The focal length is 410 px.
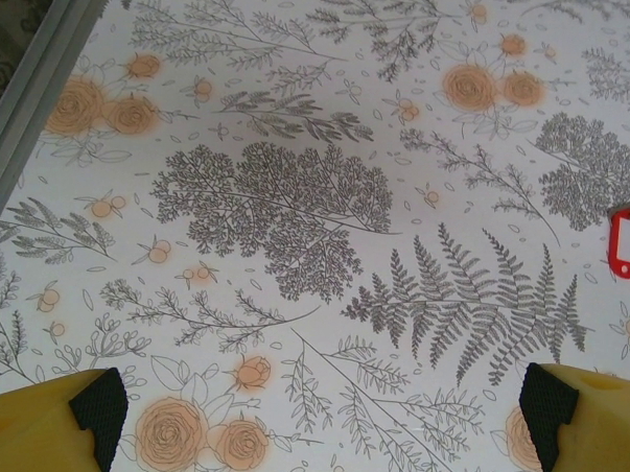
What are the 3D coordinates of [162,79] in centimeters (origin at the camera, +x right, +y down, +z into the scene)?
(-10.7, -11.0, 28.4)

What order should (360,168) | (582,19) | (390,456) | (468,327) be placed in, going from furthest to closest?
(582,19), (360,168), (468,327), (390,456)

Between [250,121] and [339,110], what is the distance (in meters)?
0.063

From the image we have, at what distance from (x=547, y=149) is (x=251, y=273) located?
0.750 feet

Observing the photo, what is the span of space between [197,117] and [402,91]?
0.147 meters

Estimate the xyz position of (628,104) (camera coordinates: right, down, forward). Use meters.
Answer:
(0.239, -0.100, 0.308)

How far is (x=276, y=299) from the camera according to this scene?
0.252 metres

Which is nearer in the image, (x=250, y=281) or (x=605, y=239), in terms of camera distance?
(x=250, y=281)

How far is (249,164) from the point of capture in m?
0.273

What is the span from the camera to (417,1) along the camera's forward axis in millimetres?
317

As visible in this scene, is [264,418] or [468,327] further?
[468,327]

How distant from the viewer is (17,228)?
251 millimetres

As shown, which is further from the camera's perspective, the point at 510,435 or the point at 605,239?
the point at 605,239

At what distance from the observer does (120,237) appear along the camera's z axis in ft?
0.834

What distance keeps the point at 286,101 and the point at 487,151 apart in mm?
147

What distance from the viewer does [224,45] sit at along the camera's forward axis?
29.4 cm

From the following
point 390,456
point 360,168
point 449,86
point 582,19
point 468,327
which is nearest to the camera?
point 390,456

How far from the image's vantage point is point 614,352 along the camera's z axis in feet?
0.850

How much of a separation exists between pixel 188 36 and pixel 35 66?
4.25 inches

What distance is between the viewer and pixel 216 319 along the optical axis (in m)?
0.246

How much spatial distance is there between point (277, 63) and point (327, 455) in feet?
0.857

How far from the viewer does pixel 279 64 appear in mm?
294

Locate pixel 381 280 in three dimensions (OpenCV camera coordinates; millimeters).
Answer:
(43, 28, 260)
